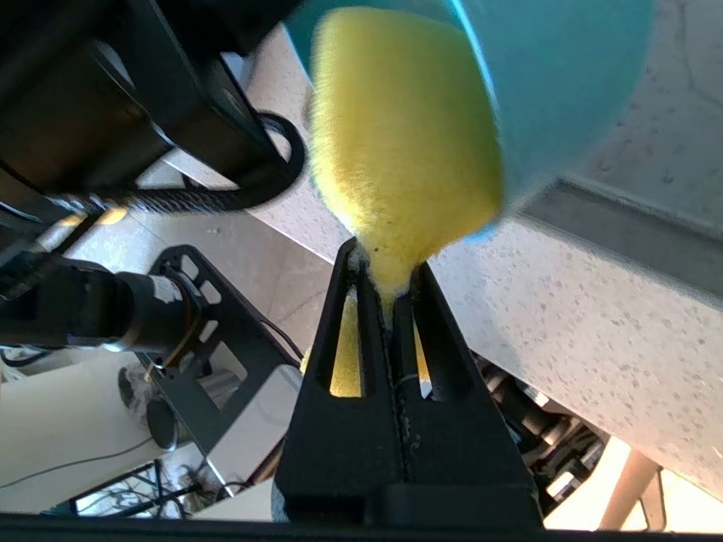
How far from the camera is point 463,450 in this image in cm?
7.5

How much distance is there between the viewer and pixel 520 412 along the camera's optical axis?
3.391 feet

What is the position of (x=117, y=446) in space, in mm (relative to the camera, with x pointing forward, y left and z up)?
(1791, 937, -674)

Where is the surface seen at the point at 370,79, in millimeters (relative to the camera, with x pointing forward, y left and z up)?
(104, -1, 41)

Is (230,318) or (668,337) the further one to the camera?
(230,318)

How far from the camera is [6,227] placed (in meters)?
0.142

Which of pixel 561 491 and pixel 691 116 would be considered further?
pixel 561 491

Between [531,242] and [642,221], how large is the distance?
0.183 metres

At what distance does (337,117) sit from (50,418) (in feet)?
7.070

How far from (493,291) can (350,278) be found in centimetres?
25.8

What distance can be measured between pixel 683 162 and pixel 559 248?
0.226 metres

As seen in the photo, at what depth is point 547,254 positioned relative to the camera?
1.066ft

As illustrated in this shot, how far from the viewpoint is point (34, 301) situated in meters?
0.400

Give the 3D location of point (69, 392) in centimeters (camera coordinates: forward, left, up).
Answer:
(194.6, 122.6, -51.0)

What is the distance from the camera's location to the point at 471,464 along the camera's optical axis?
0.073 meters

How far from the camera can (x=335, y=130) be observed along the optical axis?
4.12 inches

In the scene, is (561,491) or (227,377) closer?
(227,377)

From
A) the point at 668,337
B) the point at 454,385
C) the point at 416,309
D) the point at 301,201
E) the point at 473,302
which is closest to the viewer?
the point at 454,385

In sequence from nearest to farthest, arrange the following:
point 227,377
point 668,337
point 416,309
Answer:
point 416,309
point 668,337
point 227,377

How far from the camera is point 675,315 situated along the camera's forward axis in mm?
288

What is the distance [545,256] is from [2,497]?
1859mm

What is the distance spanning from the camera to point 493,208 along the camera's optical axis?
0.114 meters

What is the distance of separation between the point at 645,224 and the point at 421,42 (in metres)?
0.413
